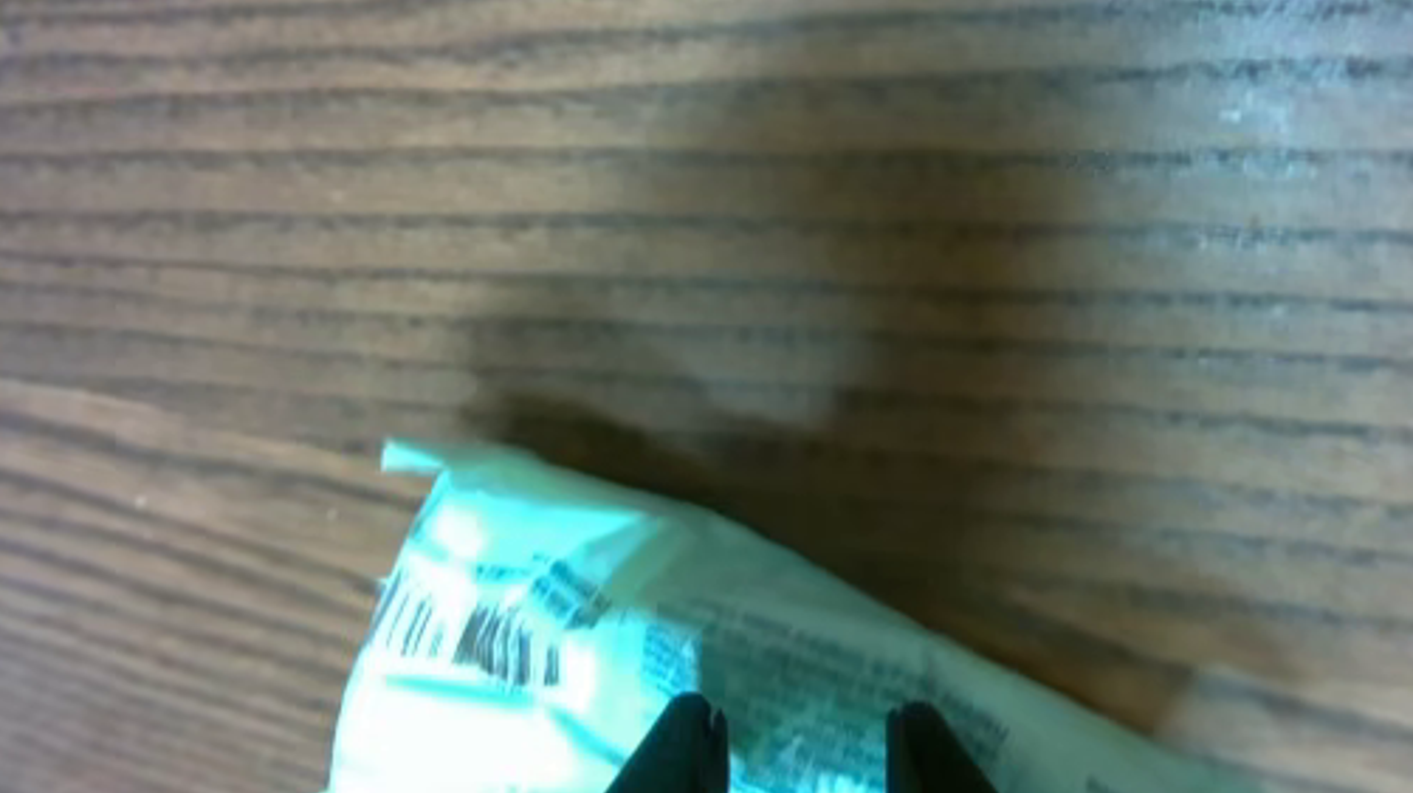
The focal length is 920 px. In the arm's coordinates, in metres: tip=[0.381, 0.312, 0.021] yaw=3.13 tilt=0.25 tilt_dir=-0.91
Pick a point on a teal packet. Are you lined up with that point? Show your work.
Teal packet: at (585, 599)
Going straight down, the gripper lands at: (827, 747)
Gap right in the image ≈ -0.028 m
Gap up in the image ≈ 0.013 m
Image right, in the arm's axes = (cos(yaw), sin(yaw)) = (cos(3.13), sin(3.13)) = (-1.000, 0.012)
Image up, in the arm's axes = (-sin(yaw), cos(yaw)) = (-0.012, -1.000)
Move = gap right × image right + gap up × image up = -0.028 × (-1.000, 0.012) + 0.013 × (-0.012, -1.000) = (0.028, -0.013) m
Target = tip + move = (0.381, 0.312) + (0.028, -0.013) = (0.409, 0.299) m
Distance to move = √(0.028² + (-0.013)²) = 0.031 m
Lined up (within 0.02 m)? 0.031 ≥ 0.02, so no
